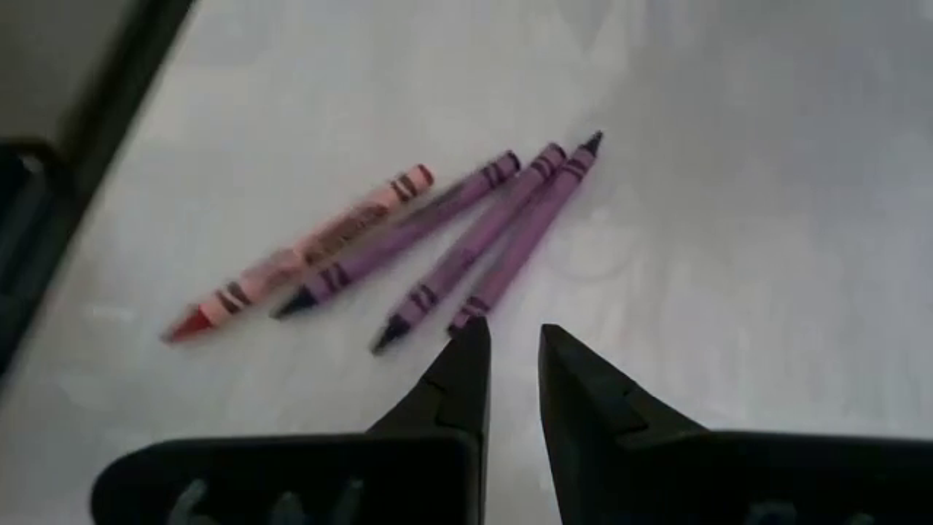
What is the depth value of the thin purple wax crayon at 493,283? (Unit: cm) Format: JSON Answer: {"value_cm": 16}
